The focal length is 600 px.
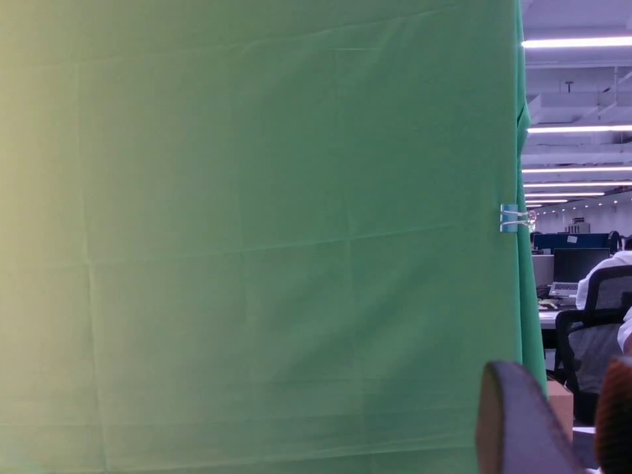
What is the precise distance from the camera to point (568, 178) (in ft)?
20.46

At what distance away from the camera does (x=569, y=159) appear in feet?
20.14

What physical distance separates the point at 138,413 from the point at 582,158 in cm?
625.8

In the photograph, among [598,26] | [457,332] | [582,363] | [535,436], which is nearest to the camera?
[535,436]

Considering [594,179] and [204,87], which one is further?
[594,179]

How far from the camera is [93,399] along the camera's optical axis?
74.8 centimetres

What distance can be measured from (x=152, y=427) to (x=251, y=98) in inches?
16.34

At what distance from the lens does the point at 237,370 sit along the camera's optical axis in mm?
721

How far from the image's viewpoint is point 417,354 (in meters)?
0.69

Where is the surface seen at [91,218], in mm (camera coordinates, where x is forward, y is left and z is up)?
(733, 268, 21)

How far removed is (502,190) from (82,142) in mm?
493

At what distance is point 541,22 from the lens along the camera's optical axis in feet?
14.05

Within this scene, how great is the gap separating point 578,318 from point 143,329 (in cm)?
139.0

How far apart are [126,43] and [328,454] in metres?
0.54

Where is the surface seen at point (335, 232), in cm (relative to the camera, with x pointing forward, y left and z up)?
(69.4, -2.3, 0.6)

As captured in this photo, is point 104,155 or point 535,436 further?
point 104,155

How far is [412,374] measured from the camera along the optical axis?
2.269ft

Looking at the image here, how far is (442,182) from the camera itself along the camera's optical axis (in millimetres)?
672

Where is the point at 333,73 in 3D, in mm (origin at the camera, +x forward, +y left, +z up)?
(682, -20, 186)

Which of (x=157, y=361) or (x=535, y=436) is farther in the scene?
(x=157, y=361)

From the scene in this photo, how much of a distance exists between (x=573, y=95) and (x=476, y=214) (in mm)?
5388

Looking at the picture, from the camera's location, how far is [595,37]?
4236 millimetres

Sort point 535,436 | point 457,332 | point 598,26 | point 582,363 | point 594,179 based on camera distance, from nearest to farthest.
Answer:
point 535,436 < point 457,332 < point 582,363 < point 598,26 < point 594,179
